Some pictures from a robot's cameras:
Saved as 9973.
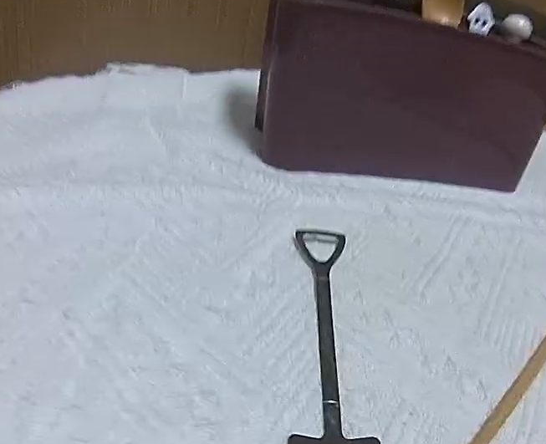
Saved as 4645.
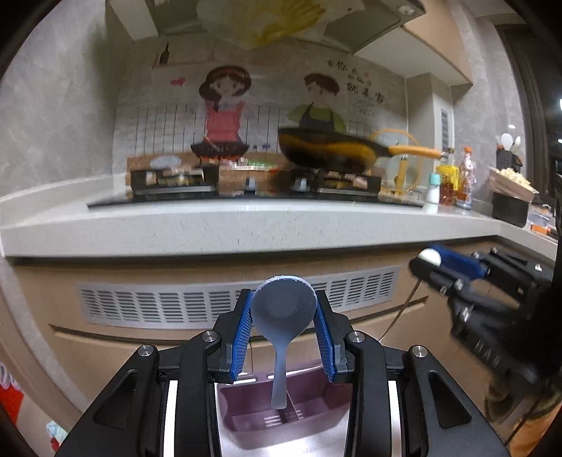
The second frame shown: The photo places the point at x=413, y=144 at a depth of 35 inches.
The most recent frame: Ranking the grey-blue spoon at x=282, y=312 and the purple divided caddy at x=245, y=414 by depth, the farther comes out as the purple divided caddy.
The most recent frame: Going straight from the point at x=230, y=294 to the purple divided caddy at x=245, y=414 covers 9 inches.
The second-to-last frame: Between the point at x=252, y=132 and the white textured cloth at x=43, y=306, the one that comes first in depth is the white textured cloth at x=43, y=306.
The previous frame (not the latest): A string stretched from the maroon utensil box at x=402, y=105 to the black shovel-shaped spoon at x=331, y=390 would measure 7 inches.
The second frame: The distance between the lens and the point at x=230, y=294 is 11 inches.
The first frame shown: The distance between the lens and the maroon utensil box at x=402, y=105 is 11 inches.
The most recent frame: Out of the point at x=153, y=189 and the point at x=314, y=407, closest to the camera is the point at x=314, y=407.
